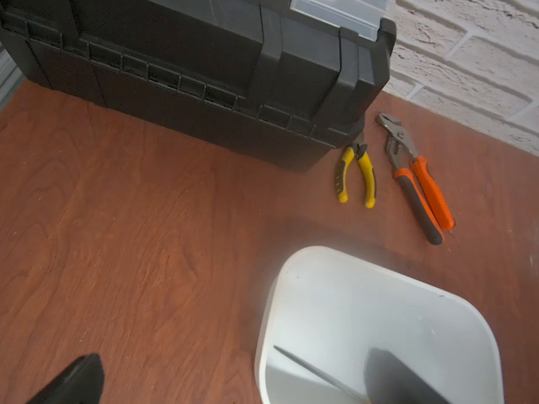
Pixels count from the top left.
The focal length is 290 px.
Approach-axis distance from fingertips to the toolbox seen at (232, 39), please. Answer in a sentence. The fingertips would come level with the toolbox seen at (232, 39) after a forward move of 0.217 metres.
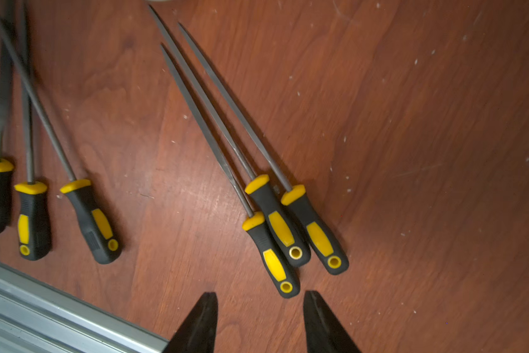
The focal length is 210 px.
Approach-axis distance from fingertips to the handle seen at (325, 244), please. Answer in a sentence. The fingertips would come level with the handle seen at (325, 244) after a forward move of 0.041 metres.
